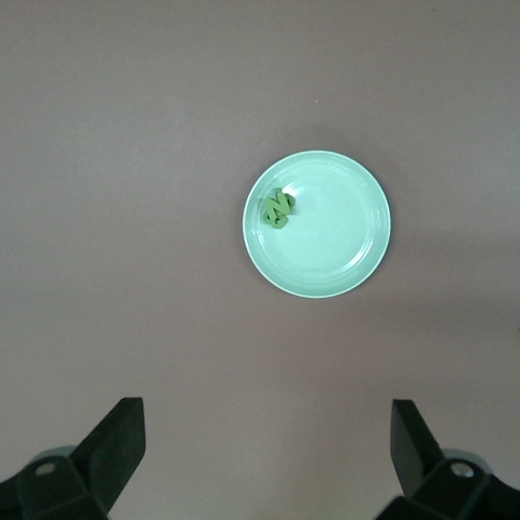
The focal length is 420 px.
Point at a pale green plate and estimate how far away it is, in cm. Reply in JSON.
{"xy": [332, 243], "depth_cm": 59.3}
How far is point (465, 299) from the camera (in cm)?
59.8
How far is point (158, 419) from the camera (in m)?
0.657
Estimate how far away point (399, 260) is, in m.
0.595
